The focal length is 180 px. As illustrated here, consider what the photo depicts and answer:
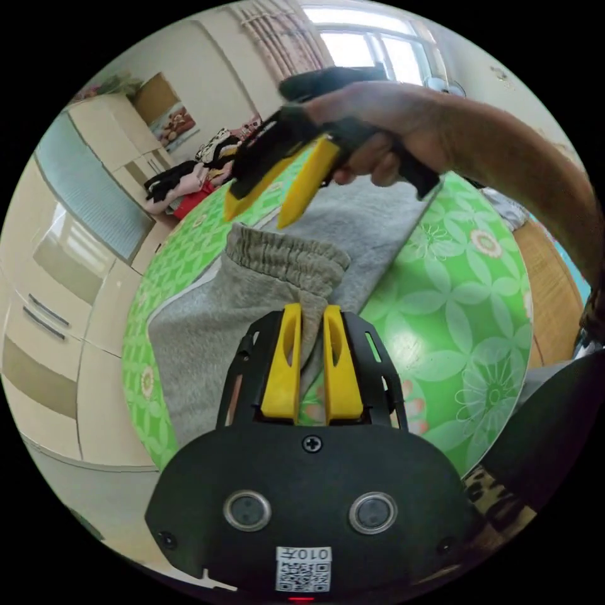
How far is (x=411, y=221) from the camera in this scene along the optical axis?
256 millimetres

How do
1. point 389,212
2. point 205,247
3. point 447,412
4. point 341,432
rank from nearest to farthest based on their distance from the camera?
point 341,432
point 447,412
point 389,212
point 205,247

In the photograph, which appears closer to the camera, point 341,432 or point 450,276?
point 341,432

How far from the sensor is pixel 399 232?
0.253 metres

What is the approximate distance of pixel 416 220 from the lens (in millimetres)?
254

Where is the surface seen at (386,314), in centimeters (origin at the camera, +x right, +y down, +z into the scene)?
(10.6, 0.7, 22.0)

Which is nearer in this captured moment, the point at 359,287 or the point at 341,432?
the point at 341,432

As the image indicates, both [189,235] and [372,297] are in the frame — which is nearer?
[372,297]

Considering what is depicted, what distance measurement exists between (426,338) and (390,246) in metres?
0.146

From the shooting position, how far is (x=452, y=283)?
0.687ft

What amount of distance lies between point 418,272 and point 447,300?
0.201ft

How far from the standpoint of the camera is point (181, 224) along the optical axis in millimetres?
731

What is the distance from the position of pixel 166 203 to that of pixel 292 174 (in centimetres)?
114.1

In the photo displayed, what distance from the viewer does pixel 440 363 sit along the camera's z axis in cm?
17.2

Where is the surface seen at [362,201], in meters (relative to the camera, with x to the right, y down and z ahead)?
(0.116, -0.224, 0.317)

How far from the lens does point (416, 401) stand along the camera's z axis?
0.163 metres

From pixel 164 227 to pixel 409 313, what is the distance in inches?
70.21

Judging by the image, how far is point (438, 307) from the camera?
203mm

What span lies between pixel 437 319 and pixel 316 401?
19.0 centimetres

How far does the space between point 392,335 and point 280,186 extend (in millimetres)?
571

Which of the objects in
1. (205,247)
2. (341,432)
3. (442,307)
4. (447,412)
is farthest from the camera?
(205,247)

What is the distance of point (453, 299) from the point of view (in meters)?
0.200

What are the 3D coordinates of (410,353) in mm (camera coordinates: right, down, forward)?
(127, 54, 189)
